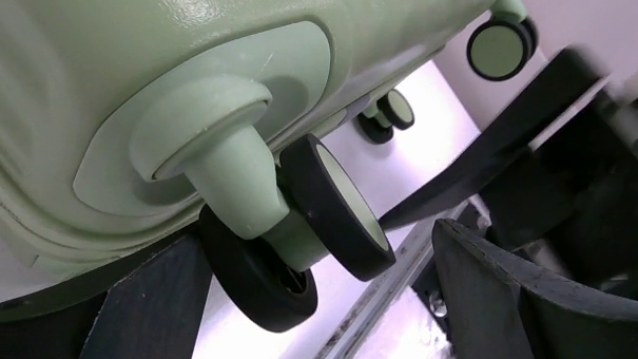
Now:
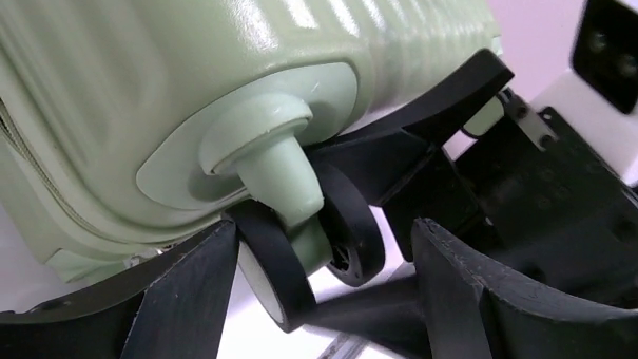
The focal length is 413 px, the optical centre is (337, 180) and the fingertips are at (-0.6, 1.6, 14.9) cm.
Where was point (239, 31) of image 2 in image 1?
out of view
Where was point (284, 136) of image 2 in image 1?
[236, 127]
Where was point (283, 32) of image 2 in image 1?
out of view
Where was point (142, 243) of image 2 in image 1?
[107, 251]
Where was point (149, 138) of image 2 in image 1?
[70, 145]
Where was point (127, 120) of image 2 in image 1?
[42, 125]
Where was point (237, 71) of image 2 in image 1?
[153, 55]
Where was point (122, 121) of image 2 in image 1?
[39, 126]
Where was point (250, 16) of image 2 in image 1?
out of view
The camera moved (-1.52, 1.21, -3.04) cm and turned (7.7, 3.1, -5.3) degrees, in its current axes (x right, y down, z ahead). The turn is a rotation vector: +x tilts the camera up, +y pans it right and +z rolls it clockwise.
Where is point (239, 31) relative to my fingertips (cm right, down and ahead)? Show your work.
In image 1: out of view, so can't triangulate
Depth ≈ 13.3 cm
Right of the camera = (x - centre x) · depth / focal length = (239 - 337) · 13.3 / 413 = -3.2 cm
Down from the camera = (y - centre y) · depth / focal length = (31 - 180) · 13.3 / 413 = -4.8 cm
From the fingertips = (right, down, depth) - fingertips = (-3.2, -4.8, 13.3) - (-0.6, 1.6, 14.9) = (-2.6, -6.4, -1.6) cm
Is that point where the fingertips would close? no
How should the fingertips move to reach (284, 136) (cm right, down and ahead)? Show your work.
In image 1: (236, 127)
Lens distortion: small
Corrected for the turn = (236, 127) rotated by (-7.7, -3.1, 5.3) degrees = (216, 172)
Shift in x = 216 - 284 = -68 px
Pixels from centre = 216 - 337 = -121 px
Depth = (focal length · move right - pixels from centre · move ahead) / shift = (413 · (-1.52) - (-121) · (-3.04)) / (-68) = (-627.76 - 367.84) / (-68) = -995.6 / (-68) = 14.6 cm
Right of the camera = (x - centre x) · depth / focal length = (284 - 337) · 14.6 / 413 = -1.9 cm
Down from the camera = (y - centre y) · depth / focal length = (136 - 180) · 14.6 / 413 = -1.6 cm
From the fingertips = (right, down, depth) - fingertips = (-1.9, -1.6, 14.6) - (-0.6, 1.6, 14.9) = (-1.3, -3.2, -0.3) cm
Is that point where the fingertips would close? no
